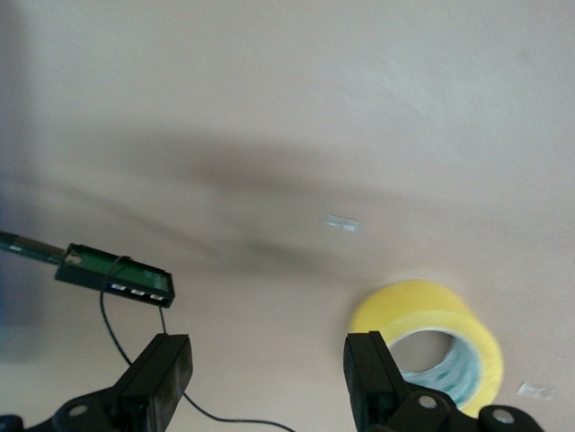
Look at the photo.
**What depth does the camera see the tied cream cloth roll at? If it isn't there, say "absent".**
absent

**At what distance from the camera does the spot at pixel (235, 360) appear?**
Roughly 13.0 in

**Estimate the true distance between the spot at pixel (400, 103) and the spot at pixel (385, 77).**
Roughly 0.9 in

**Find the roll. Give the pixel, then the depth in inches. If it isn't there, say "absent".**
(431, 310), 10.4 in

